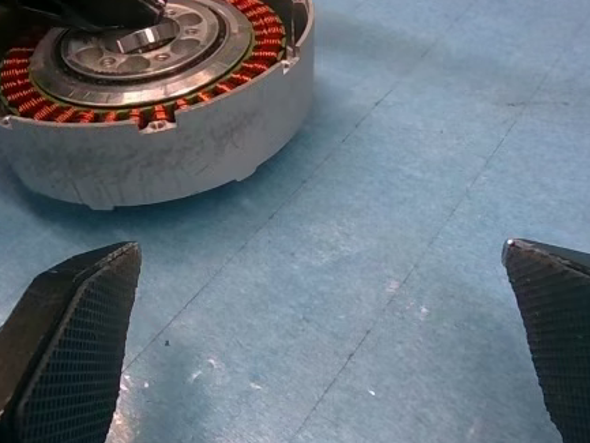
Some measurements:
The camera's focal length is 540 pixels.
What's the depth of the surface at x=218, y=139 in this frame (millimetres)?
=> about 122 millimetres
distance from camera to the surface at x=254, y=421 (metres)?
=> about 0.107 metres
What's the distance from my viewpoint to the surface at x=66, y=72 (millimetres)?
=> about 136 millimetres
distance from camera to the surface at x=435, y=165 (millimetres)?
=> about 153 millimetres
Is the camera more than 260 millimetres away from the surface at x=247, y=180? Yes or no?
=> no
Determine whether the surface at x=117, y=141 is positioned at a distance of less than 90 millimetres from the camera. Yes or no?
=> no
